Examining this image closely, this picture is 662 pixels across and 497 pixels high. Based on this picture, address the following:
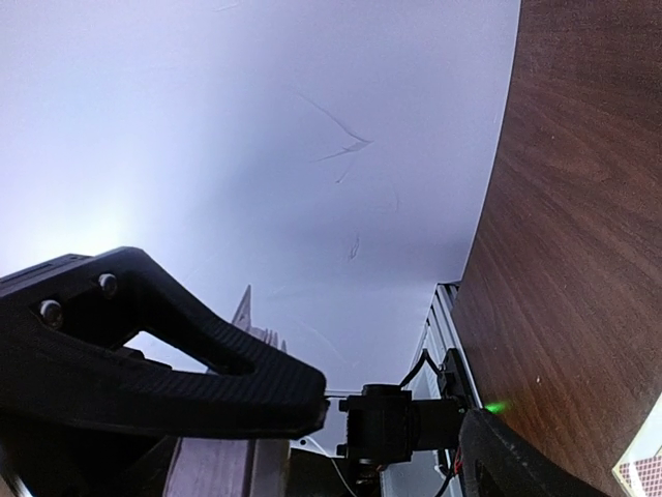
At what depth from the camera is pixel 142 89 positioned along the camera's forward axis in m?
0.377

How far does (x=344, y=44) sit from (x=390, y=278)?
33.6cm

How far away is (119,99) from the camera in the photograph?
38.2 cm

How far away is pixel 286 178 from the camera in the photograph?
0.447 metres

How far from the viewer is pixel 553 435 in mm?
207

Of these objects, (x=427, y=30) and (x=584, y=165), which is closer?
(x=584, y=165)

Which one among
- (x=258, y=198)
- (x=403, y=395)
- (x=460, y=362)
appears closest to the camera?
(x=403, y=395)

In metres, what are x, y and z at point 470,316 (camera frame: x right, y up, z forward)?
(0.165, -0.087, 0.406)

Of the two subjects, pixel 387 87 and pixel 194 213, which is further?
pixel 194 213

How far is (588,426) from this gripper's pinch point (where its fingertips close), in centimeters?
19.9

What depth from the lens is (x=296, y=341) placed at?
602 millimetres

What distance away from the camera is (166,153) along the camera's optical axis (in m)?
0.426

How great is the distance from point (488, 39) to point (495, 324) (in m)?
0.315

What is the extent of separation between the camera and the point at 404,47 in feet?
1.139

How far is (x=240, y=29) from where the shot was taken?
34.3 cm

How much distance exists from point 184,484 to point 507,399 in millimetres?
325

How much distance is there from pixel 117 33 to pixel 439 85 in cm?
41.1

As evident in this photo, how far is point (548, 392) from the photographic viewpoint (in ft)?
0.742

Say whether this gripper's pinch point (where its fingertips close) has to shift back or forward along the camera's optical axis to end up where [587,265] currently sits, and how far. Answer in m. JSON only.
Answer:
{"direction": "forward", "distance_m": 0.110}

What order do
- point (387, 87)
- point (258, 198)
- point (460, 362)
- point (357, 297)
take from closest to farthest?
1. point (387, 87)
2. point (460, 362)
3. point (258, 198)
4. point (357, 297)

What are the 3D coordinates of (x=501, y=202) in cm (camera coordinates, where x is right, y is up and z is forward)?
(17.5, 4.6, 34.2)

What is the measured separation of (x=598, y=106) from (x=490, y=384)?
284 mm

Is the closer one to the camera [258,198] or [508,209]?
[508,209]

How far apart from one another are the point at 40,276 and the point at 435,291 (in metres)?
0.528

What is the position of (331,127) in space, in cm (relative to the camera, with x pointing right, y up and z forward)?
(-0.5, 14.3, 40.9)

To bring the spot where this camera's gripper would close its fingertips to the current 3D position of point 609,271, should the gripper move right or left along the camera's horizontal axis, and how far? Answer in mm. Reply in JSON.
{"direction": "right", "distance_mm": 175}

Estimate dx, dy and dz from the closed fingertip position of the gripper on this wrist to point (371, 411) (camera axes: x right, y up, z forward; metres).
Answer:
(0.035, -0.113, 0.236)
